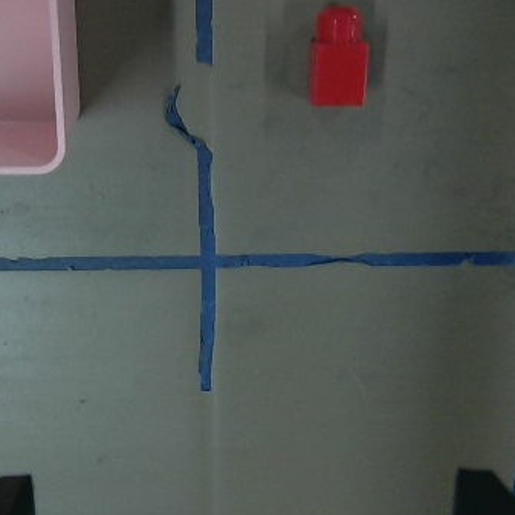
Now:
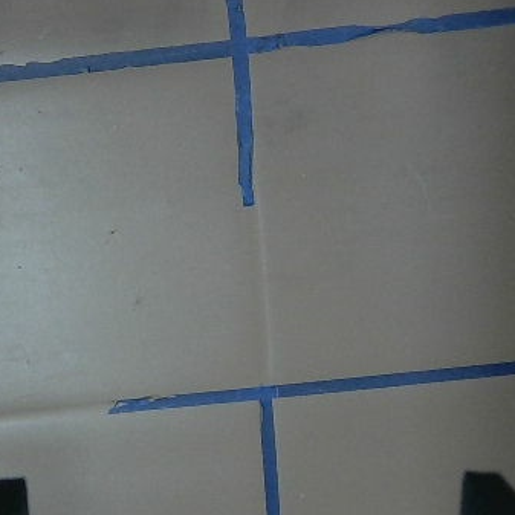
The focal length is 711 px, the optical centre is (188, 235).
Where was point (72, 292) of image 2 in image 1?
[43, 447]
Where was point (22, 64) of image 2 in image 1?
[13, 259]
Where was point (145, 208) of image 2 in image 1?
[114, 385]
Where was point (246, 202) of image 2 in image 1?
[204, 388]
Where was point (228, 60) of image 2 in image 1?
[198, 271]
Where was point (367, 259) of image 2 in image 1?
[308, 443]
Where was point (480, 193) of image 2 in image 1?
[413, 399]
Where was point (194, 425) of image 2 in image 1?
out of view
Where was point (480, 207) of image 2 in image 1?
[412, 411]
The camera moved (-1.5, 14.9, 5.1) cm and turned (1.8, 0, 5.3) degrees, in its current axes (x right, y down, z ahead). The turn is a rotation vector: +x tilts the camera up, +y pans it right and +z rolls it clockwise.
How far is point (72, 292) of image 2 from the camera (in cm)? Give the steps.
Same point in image 1: (43, 447)
Lens distortion: small
Without the rotation = (43, 447) rotated by (-1.8, 0, -5.3) degrees = (63, 484)
Disparity in y = 484 − 292 = 192 px
Pixels from centre = 484 − 235 = 249 px
Depth = (focal length × move down − pixels from centre × move ahead) ÷ disparity = (711 × 14.9 − 249 × 5.1) ÷ 192 = (10593.9 − 1269.9) ÷ 192 = 9324 ÷ 192 = 48.6 cm
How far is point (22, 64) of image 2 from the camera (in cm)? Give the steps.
Same point in image 1: (13, 259)
Lens distortion: small
Without the rotation = (13, 259) rotated by (-1.8, 0, -5.3) degrees = (17, 297)
Disparity in y = 297 − 64 = 233 px
Pixels from centre = 297 − 235 = 62 px
Depth = (focal length × move down − pixels from centre × move ahead) ÷ disparity = (711 × 14.9 − 62 × 5.1) ÷ 233 = (10593.9 − 316.2) ÷ 233 = 10277.7 ÷ 233 = 44.1 cm
